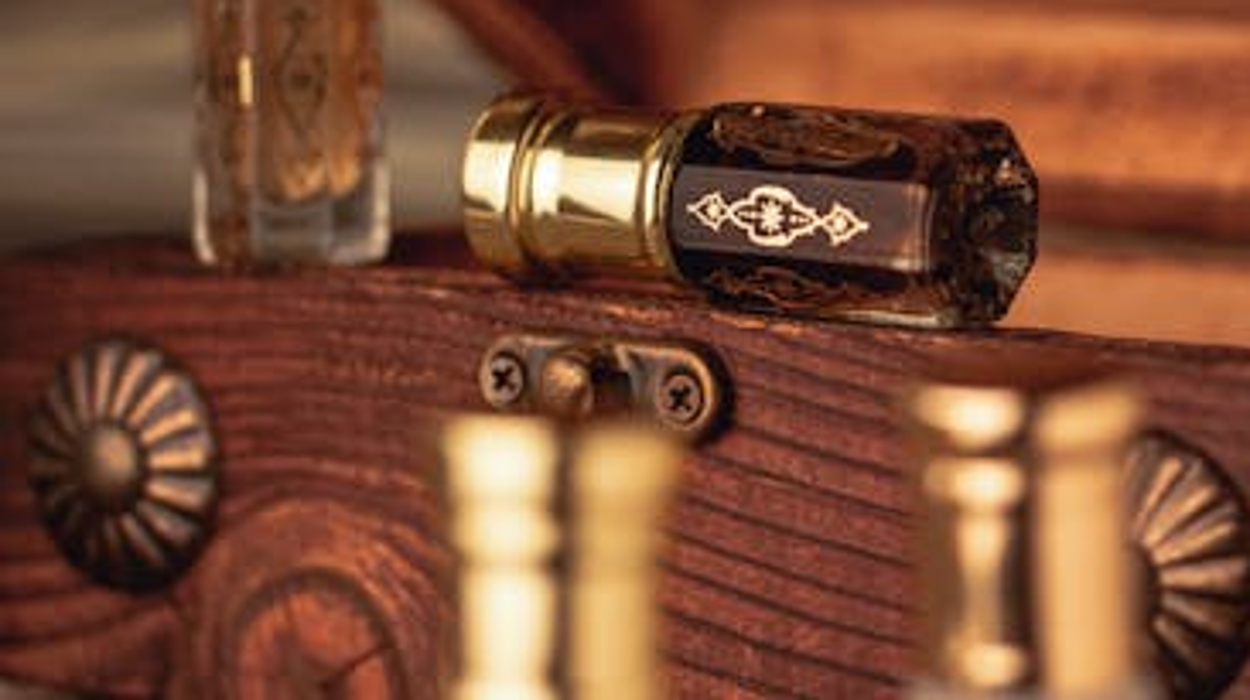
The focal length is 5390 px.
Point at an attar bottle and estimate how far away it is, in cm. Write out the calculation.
Location: (763, 203)
Edge pixels: (462, 182), (1036, 230)
Apparent size = sqrt((1036 - 462)^2 + (230 - 182)^2) = 576 px
Physical size ≈ 5.5 cm
Distance from the camera = focal length * physical size / apparent size = 5390 * 5.5 / 576 = 51.5 cm
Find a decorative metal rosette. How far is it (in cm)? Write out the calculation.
Location: (124, 466)
Edge pixels: (107, 343), (141, 589)
Apparent size = sqrt((141 - 107)^2 + (589 - 343)^2) = 248 px
Physical size ≈ 2.6 cm
Distance from the camera = focal length * physical size / apparent size = 5390 * 2.6 / 248 = 56.5 cm
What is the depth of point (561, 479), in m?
0.40
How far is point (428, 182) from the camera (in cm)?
73.1
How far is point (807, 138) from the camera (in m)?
0.52
